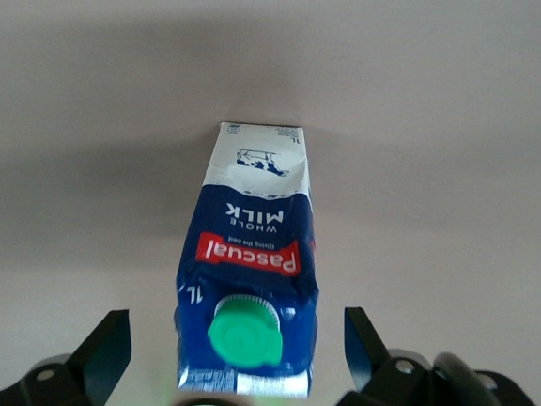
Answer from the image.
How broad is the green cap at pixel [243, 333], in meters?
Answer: Around 0.032 m
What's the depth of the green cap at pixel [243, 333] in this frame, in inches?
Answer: Around 6.3 in
